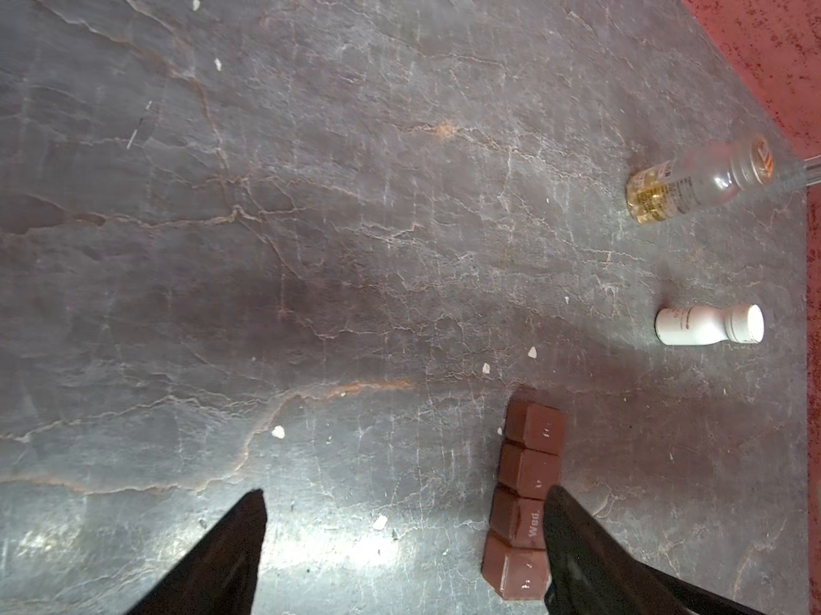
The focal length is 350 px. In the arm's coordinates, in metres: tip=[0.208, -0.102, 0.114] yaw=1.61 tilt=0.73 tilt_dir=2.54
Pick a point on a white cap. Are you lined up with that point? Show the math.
White cap: at (745, 320)
Where the gripper would land if it went straight down: (305, 429)
Error right in the image: about 0.353 m
Error up in the image: about 0.060 m
Image right, in the arm's axes = (cos(yaw), sin(yaw)) = (cos(1.61), sin(1.61)) = (-0.039, 0.999)
Image up, in the arm's axes = (-sin(yaw), cos(yaw)) = (-0.999, -0.039)
Move = error right * image right + error up * image up = 0.353 * (-0.039, 0.999) + 0.060 * (-0.999, -0.039) = (-0.074, 0.350) m
Target = tip + move = (0.208, -0.102) + (-0.074, 0.350) = (0.134, 0.248) m
Length of the move = sqrt((-0.074)^2 + 0.350^2) = 0.358 m
Lined up (within 0.02 m)? 0.358 >= 0.02, so no
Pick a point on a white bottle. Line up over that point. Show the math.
White bottle: at (693, 325)
Where the gripper would land if it went straight down: (305, 429)
Error right in the image: about 0.351 m
Error up in the image: about 0.059 m
Image right, in the arm's axes = (cos(yaw), sin(yaw)) = (cos(1.61), sin(1.61)) = (-0.039, 0.999)
Image up, in the arm's axes = (-sin(yaw), cos(yaw)) = (-0.999, -0.039)
Move = error right * image right + error up * image up = 0.351 * (-0.039, 0.999) + 0.059 * (-0.999, -0.039) = (-0.073, 0.348) m
Target = tip + move = (0.208, -0.102) + (-0.073, 0.348) = (0.135, 0.246) m
Length of the move = sqrt((-0.073)^2 + 0.348^2) = 0.356 m
Lined up already (within 0.02 m)? 0.356 >= 0.02, so no
